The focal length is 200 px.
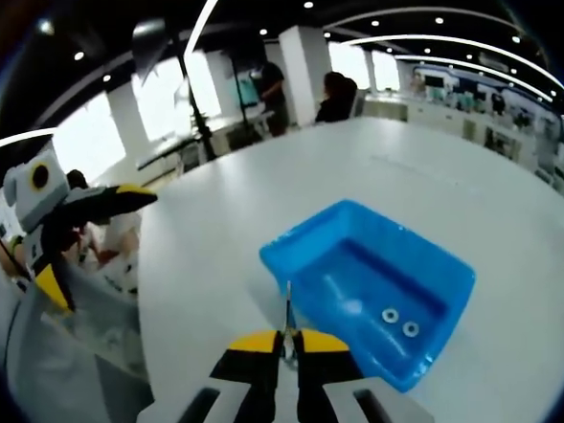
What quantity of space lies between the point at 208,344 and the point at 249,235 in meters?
0.170

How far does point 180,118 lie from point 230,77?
117.5cm

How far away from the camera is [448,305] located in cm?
13.0

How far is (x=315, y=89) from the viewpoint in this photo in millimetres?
3151

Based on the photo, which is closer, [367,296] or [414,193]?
[367,296]

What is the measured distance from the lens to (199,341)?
16.7cm

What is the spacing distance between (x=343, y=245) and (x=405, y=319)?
4.66 inches

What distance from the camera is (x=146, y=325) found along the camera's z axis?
18.5 centimetres

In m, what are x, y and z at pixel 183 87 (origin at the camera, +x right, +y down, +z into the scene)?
(-0.395, -0.511, 0.637)

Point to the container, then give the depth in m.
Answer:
[332,244], 0.240 m

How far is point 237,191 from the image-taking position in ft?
1.439

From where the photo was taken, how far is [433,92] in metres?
2.952

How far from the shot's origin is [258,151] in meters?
0.687

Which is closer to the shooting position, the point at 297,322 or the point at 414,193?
the point at 297,322

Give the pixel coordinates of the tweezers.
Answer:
[288,306]

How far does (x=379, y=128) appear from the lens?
74.7 centimetres

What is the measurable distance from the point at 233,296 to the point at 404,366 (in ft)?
0.630

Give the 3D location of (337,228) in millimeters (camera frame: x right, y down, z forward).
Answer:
(67, 20, 236)

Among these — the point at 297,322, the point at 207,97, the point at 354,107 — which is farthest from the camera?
the point at 207,97
